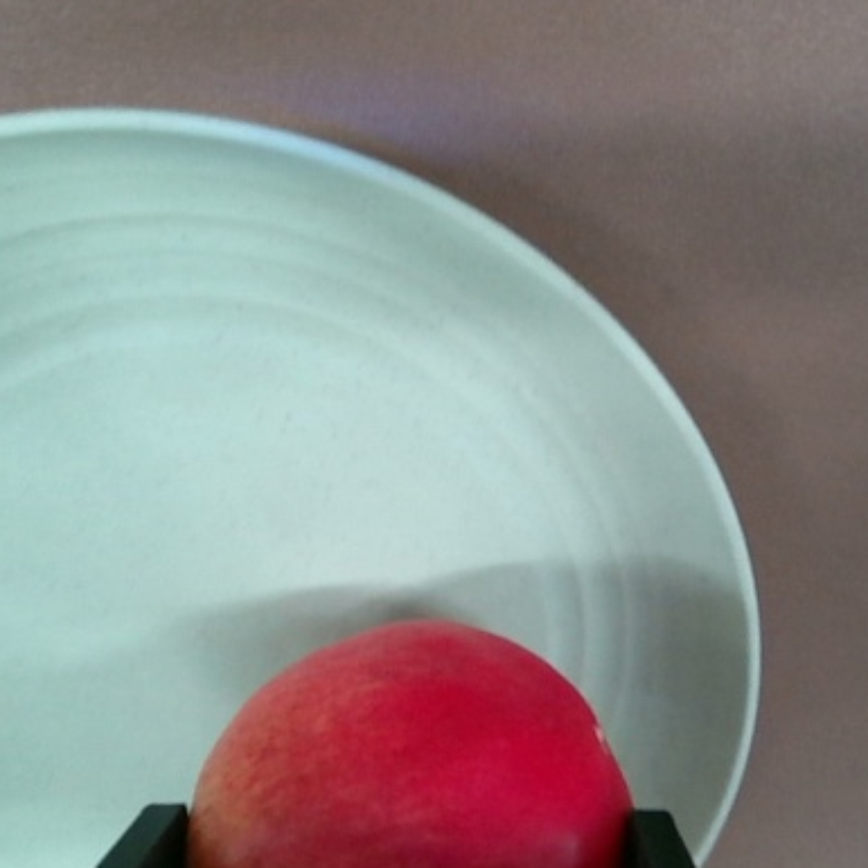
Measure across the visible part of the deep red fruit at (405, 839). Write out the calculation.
Real span ≈ 6.9 cm
Opposite edges: (190, 839), (621, 839)
Apparent span = 621 - 190 = 431 px
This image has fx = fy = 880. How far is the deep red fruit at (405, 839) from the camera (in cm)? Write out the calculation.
Depth = focal length × real span / apparent span = 880 × 6.9 / 431 = 14.1 cm
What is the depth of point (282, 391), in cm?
17.0
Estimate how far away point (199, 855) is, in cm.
13.8
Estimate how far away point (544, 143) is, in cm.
15.8
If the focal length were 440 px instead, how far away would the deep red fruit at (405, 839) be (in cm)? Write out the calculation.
Depth = focal length × real span / apparent span = 440 × 6.9 / 431 = 7.0 cm
